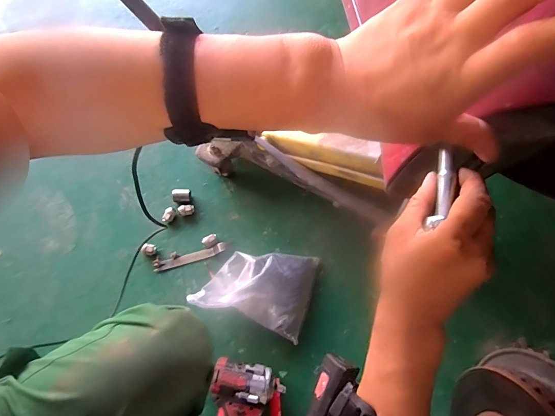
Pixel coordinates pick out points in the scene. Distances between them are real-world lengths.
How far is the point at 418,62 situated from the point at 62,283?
808 mm

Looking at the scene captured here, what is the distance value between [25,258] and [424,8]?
0.869 meters

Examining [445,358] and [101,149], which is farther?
[445,358]

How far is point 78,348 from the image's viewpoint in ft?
1.415

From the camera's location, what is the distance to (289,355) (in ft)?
2.332

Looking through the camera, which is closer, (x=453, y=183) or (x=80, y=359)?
(x=453, y=183)

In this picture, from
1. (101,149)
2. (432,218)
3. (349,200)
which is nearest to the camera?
(101,149)

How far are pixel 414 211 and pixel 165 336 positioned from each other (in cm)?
30.2

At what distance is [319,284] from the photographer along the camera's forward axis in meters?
0.769

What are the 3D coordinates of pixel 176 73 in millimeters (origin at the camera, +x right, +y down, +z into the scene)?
(-65, -86, 227)

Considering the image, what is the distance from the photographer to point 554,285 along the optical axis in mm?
795

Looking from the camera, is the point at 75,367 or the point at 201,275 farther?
the point at 201,275

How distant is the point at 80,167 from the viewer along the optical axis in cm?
86.2

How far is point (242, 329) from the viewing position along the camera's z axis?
0.723 metres

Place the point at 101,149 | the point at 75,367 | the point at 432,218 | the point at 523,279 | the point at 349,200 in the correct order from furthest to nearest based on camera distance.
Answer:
1. the point at 523,279
2. the point at 349,200
3. the point at 75,367
4. the point at 432,218
5. the point at 101,149

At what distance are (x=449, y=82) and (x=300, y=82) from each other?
0.086 m

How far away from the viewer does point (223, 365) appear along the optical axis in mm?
651

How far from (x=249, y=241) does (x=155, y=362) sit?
426 millimetres

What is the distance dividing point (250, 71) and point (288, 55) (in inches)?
1.02

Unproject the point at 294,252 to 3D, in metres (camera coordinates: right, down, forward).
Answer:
(0.040, 0.101, 0.796)

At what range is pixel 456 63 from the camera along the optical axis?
188mm

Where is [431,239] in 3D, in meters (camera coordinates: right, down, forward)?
(0.120, 0.025, 0.273)

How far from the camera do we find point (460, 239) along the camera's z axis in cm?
26.0
